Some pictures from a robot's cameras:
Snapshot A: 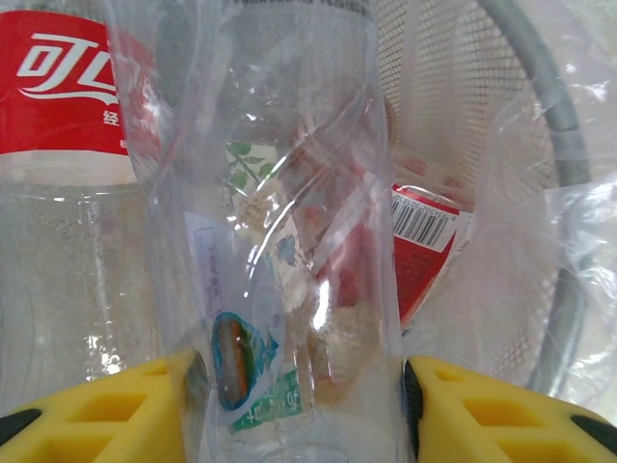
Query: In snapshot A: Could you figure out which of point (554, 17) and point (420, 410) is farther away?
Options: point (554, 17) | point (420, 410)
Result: point (554, 17)
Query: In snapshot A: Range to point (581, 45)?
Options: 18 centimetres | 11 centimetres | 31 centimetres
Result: 11 centimetres
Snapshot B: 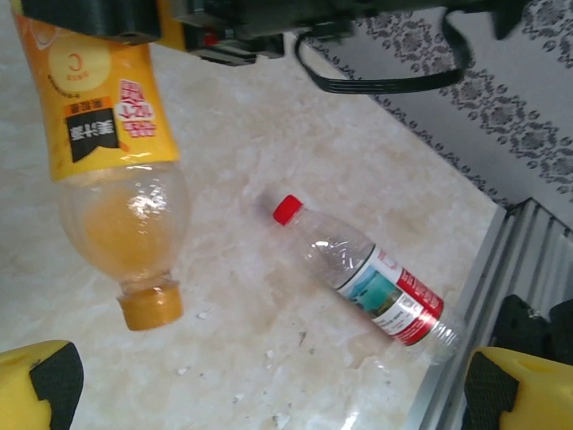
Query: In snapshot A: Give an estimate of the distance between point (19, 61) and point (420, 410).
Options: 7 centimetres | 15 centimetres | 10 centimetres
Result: 15 centimetres
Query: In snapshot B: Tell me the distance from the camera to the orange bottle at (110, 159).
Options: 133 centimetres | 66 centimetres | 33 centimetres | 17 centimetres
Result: 17 centimetres
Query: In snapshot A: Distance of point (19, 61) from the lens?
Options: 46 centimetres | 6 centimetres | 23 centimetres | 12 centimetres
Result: 12 centimetres
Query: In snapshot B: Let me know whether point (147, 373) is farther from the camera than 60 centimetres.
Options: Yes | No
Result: No
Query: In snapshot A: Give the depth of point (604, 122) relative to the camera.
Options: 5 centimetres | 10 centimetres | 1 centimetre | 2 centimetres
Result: 10 centimetres
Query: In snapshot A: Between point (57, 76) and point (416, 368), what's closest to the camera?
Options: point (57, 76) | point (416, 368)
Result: point (416, 368)
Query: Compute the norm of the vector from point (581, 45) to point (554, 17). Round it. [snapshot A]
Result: 1 centimetre
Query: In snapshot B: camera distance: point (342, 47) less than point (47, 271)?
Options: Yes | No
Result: No
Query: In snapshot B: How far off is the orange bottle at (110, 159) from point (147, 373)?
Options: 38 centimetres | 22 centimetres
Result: 22 centimetres
